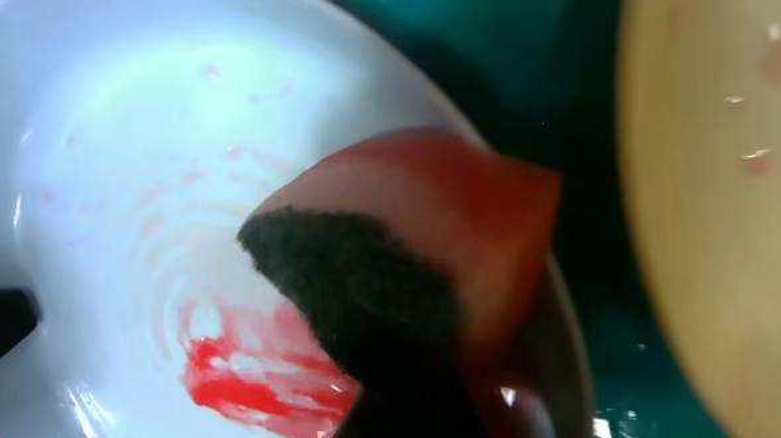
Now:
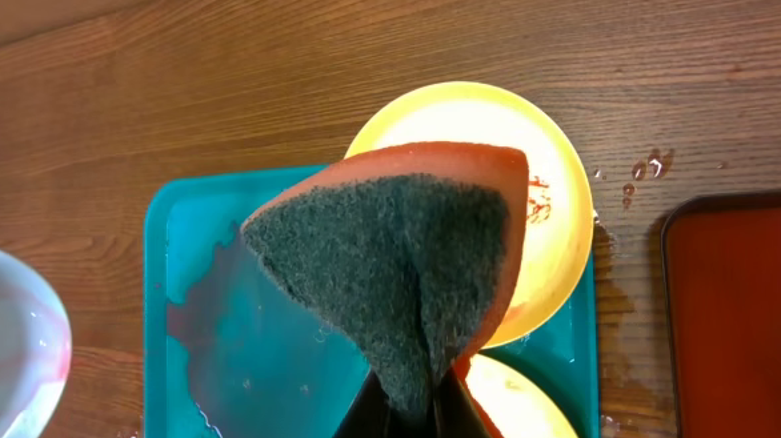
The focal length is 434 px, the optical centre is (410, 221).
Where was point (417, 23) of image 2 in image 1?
out of view
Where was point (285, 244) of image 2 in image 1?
moved
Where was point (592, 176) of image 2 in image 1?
out of view
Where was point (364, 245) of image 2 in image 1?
moved
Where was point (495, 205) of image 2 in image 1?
moved
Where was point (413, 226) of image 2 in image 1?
moved
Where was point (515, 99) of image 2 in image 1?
out of view
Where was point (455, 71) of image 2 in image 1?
out of view
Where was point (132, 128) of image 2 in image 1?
out of view
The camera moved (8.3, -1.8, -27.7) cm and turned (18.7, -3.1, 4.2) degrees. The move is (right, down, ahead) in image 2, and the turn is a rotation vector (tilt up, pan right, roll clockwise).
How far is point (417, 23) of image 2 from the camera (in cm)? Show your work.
In image 1: out of view, so can't triangulate
Depth ~ 34.7 cm
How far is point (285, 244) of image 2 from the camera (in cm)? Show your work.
In image 1: it moved, so can't triangulate
Depth ~ 8.2 cm
